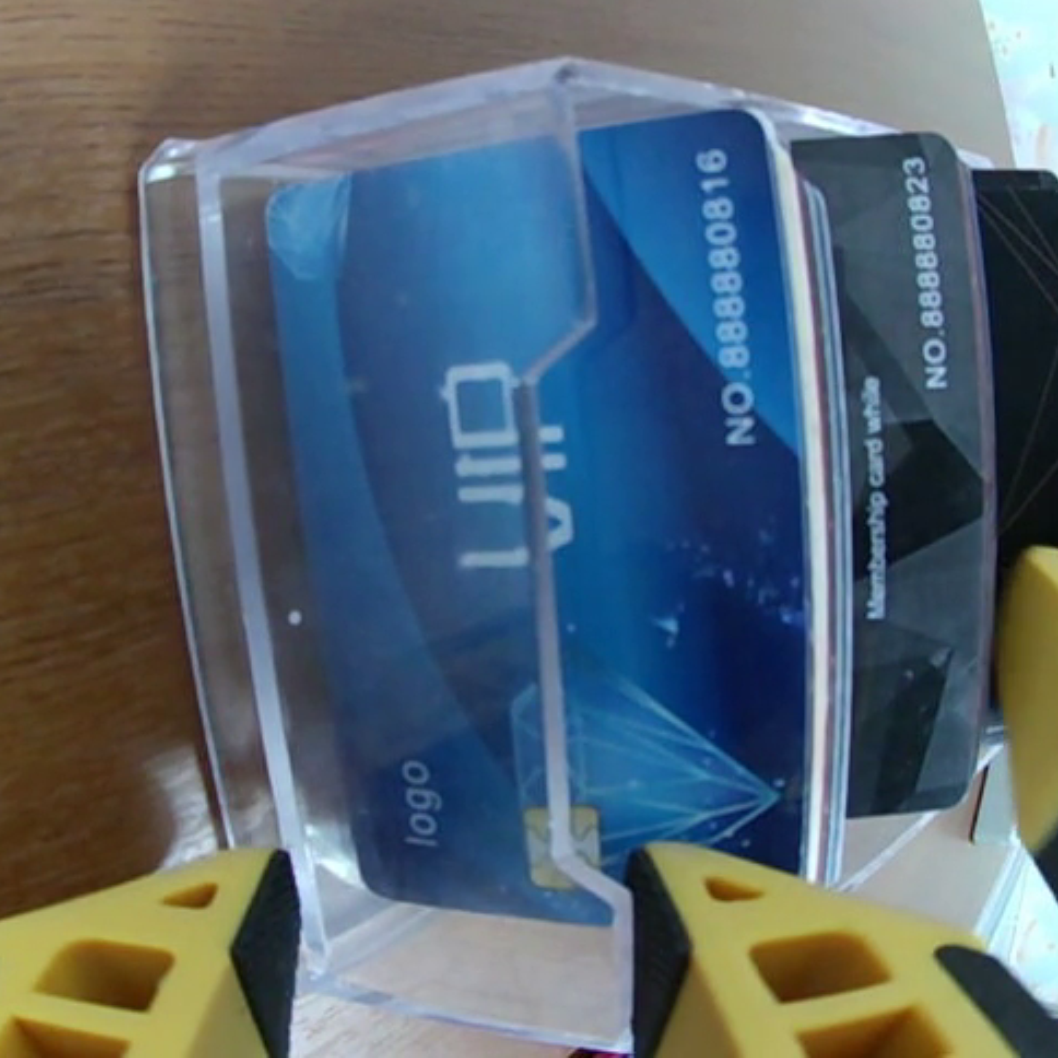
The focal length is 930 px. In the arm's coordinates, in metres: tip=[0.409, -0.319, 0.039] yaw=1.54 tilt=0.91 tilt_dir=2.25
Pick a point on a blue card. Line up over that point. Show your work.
Blue card: at (431, 276)
Going straight down, the gripper lands at: (494, 871)
Error right in the picture ~ -0.013 m
Error up in the picture ~ 0.060 m
Picture right, in the arm's axes = (cos(yaw), sin(yaw)) = (cos(1.54), sin(1.54)) = (0.031, 1.000)
Picture up, in the arm's axes = (-sin(yaw), cos(yaw)) = (-1.000, 0.031)
Move = error right * picture right + error up * picture up = -0.013 * (0.031, 1.000) + 0.060 * (-1.000, 0.031) = (-0.060, -0.011) m
Target = tip + move = (0.409, -0.319) + (-0.060, -0.011) = (0.349, -0.330) m
Length of the move = sqrt((-0.060)**2 + (-0.011)**2) = 0.061 m
Lined up before the move (within 0.02 m)? 0.061 >= 0.02, so no
